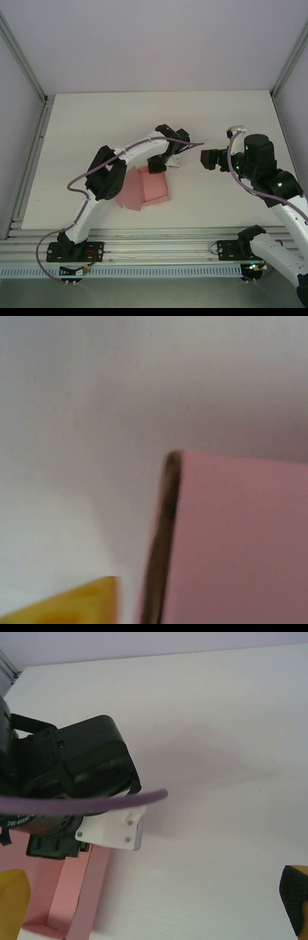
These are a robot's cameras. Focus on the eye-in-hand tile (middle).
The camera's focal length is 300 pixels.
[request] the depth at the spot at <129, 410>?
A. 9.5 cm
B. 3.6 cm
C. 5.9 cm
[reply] A
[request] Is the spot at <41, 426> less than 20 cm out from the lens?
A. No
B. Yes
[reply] B
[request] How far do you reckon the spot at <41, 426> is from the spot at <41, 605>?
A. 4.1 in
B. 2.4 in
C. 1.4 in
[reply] B
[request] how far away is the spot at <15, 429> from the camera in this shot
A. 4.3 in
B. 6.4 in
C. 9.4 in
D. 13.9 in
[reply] A
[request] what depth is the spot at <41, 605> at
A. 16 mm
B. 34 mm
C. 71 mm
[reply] C
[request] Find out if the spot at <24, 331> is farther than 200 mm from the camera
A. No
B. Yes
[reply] A
